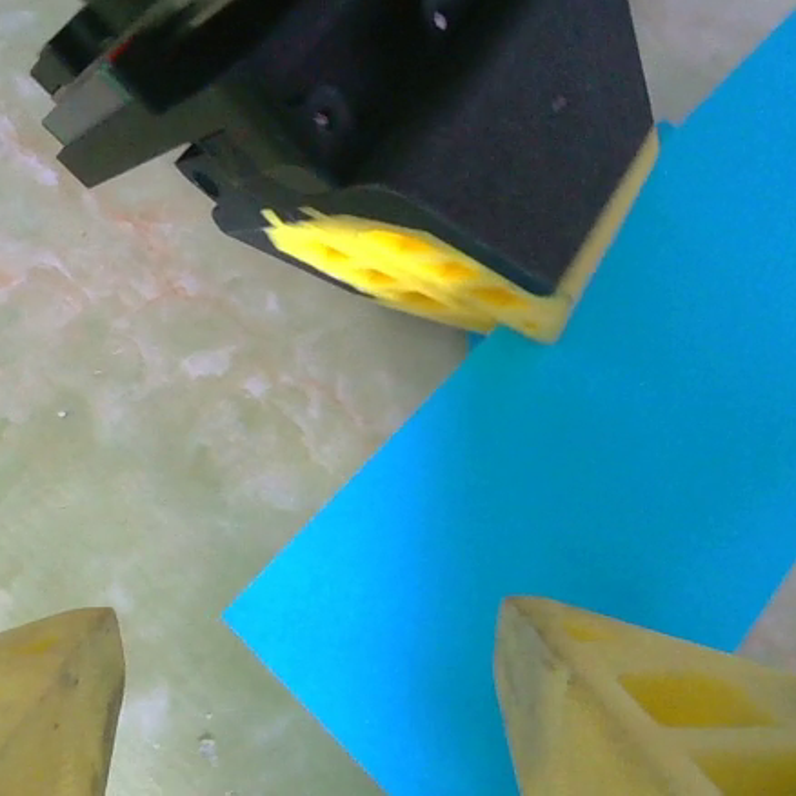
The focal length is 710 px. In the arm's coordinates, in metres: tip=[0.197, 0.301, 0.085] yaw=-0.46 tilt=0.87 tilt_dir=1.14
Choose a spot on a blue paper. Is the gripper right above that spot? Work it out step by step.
Blue paper: pixel (640, 469)
Going straight down, the gripper lands at: (314, 649)
Gap right in the picture ≈ 0.067 m
Gap up in the picture ≈ 0.033 m
Picture right, in the arm's axes = (cos(yaw), sin(yaw)) = (cos(-0.46), sin(-0.46)) = (0.896, -0.444)
Picture up, in the arm's axes = (-sin(yaw), cos(yaw)) = (0.444, 0.896)
Move = gap right × picture right + gap up × picture up = 0.067 × (0.896, -0.444) + 0.033 × (0.444, 0.896) = (0.075, 0.000) m
Goal = tip + move = (0.197, 0.301) + (0.075, 0.000) = (0.272, 0.301) m
Distance to move = √(0.075² + 0.000²) = 0.075 m
Lined up (within 0.02 m)? 0.075 ≥ 0.02, so no
